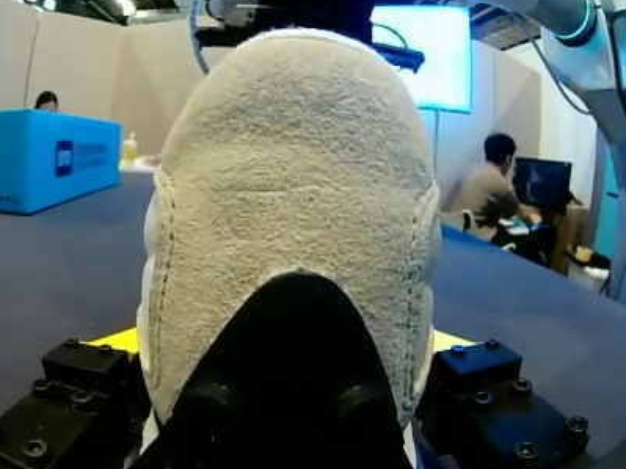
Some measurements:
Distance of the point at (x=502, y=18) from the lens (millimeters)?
2874 millimeters.

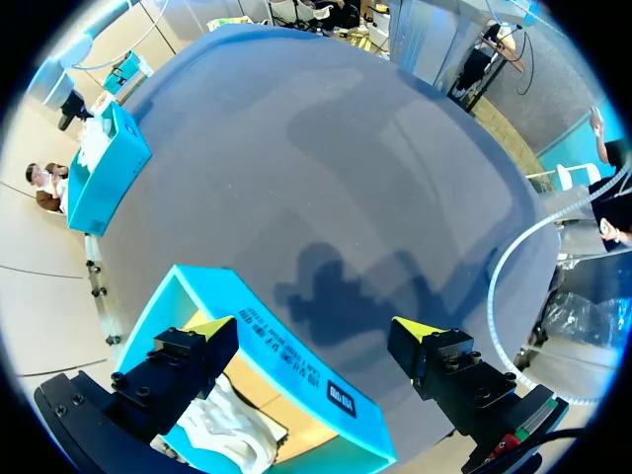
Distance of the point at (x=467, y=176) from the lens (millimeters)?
328 millimeters.

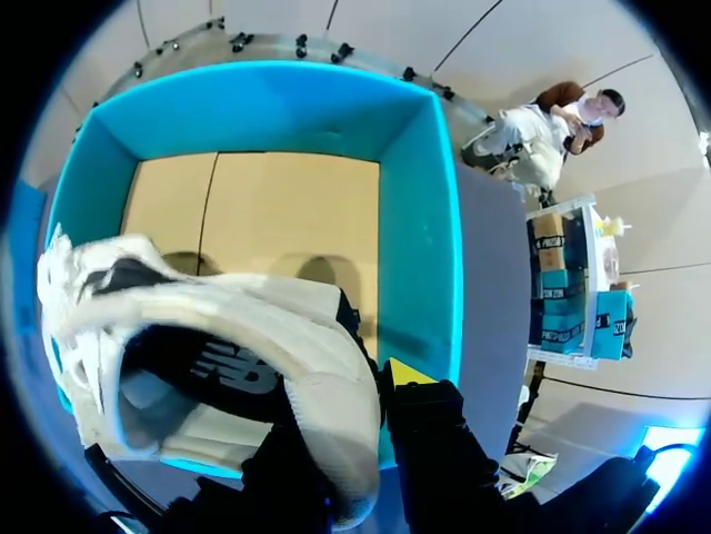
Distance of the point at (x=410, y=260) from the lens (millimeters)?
204 millimeters.

